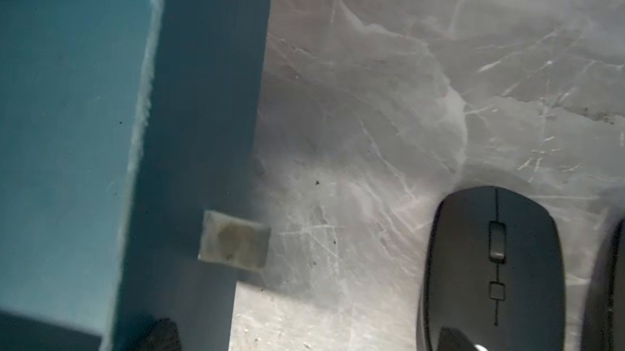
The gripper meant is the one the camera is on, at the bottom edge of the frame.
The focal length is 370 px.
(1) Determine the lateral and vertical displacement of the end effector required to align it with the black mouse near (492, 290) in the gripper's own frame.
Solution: Right 7.9 cm; down 3.7 cm
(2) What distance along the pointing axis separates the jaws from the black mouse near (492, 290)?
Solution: About 5.3 cm
